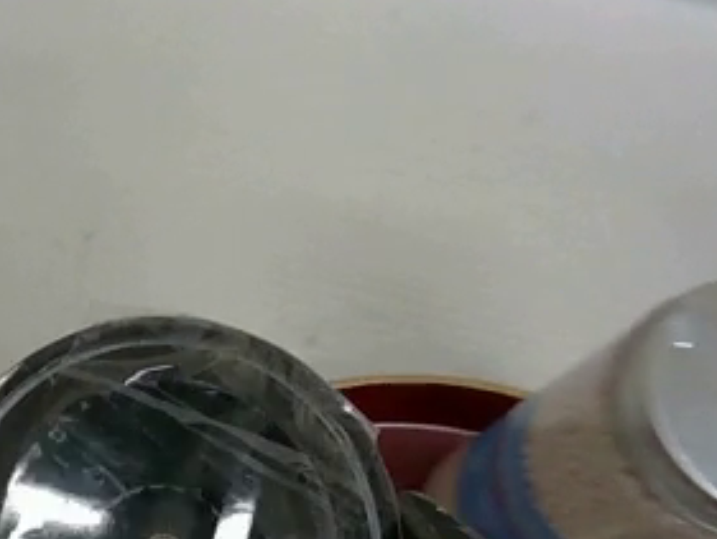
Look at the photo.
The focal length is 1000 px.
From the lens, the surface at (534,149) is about 0.446 m away.
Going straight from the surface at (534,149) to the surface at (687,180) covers 0.070 m.
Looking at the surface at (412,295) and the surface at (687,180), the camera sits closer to the surface at (412,295).
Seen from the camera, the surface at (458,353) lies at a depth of 0.395 m.
